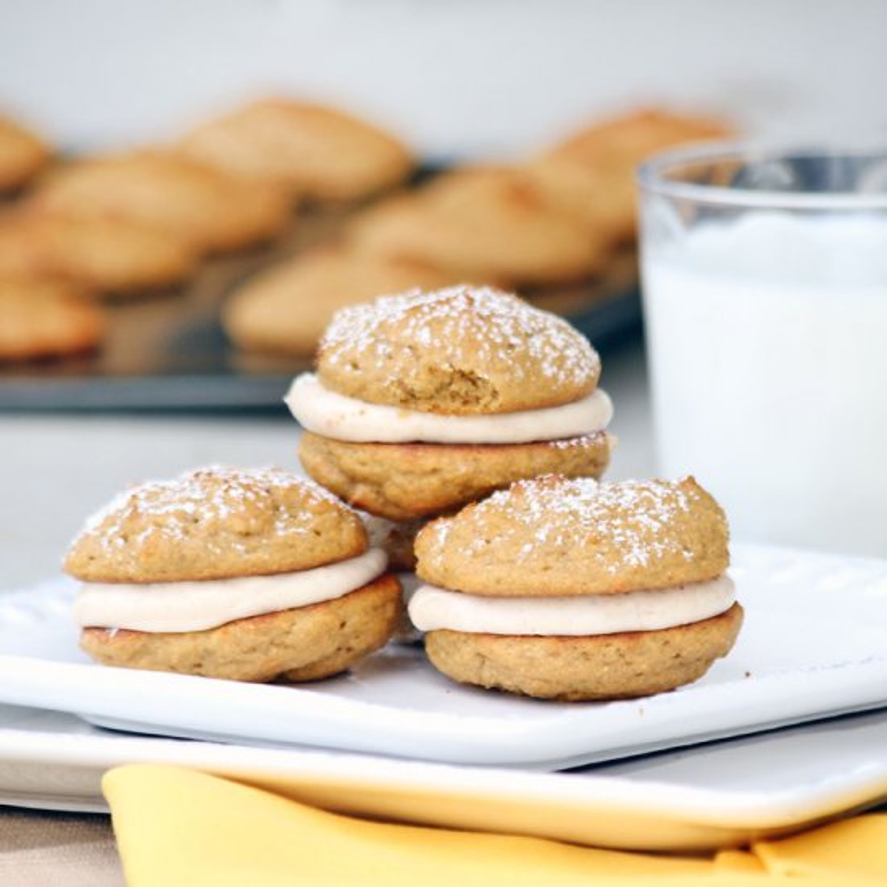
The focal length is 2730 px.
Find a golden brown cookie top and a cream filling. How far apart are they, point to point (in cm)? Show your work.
Golden brown cookie top: at (578, 539), depth ≈ 56.5 cm
Cream filling: at (571, 612), depth ≈ 56.5 cm
Gap in the image plane ≈ 1.5 cm
Depth gap = 56.5 - 56.5 = 0.0 cm
Straight-line distance = sqrt(gap in the image plane^2 + depth gap^2) = sqrt(1.5^2 + 0.0^2) = 1.5 cm
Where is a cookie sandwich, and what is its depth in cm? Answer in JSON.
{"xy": [578, 589], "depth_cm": 56.1}
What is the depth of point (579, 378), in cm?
60.6
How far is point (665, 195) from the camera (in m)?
0.773
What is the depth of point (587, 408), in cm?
61.1
